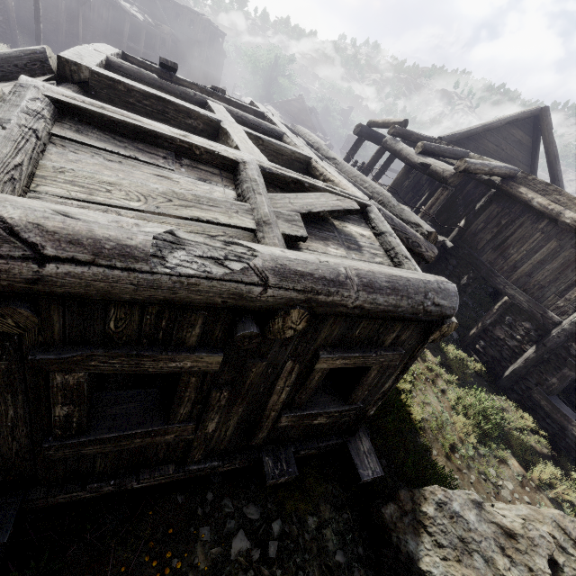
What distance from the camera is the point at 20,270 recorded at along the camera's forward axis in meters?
1.56

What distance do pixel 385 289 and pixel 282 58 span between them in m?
58.1

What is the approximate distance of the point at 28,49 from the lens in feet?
13.8

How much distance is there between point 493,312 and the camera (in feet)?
31.9

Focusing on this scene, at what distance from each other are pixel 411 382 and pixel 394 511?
3.94 m

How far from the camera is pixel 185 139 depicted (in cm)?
340

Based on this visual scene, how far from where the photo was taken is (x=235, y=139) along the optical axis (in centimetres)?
455

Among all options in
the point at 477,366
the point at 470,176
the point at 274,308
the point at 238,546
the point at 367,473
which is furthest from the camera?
the point at 470,176

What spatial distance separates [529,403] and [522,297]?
10.5 feet

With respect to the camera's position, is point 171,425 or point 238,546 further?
point 238,546

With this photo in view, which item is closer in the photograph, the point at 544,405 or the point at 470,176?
the point at 544,405

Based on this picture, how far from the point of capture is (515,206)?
9.82m

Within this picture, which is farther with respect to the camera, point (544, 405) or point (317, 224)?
point (544, 405)

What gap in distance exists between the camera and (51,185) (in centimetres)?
230

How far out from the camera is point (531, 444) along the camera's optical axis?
25.2 ft

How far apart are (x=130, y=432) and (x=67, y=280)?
6.17 ft

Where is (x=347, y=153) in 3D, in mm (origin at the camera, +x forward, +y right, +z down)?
(15172, 3153, -7088)

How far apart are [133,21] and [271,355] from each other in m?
43.0

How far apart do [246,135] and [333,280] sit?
407cm

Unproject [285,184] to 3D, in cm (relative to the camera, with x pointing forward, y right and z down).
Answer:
(407, -3, -147)

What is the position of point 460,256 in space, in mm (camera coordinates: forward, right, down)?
(11141, 6667, -1201)

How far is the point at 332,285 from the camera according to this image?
254cm

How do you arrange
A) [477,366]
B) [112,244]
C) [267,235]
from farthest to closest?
[477,366]
[267,235]
[112,244]
